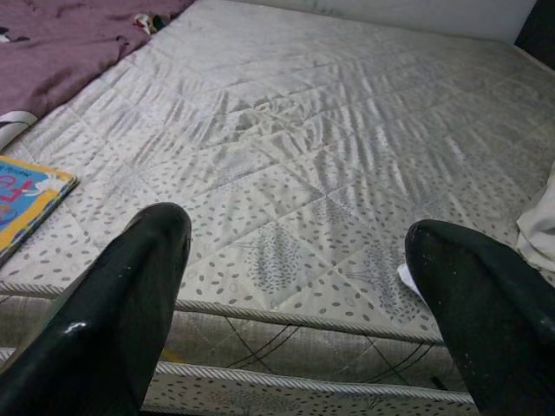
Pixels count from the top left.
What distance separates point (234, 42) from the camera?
96.8 cm
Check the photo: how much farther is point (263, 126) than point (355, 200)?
13.3 cm
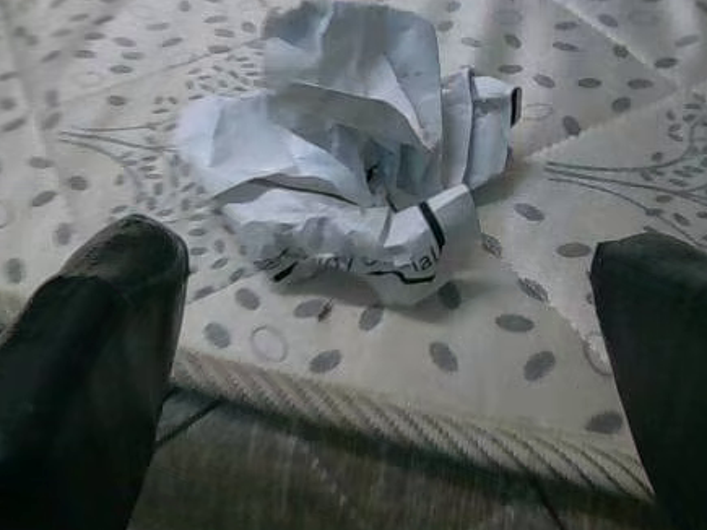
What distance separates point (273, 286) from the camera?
17.3 cm
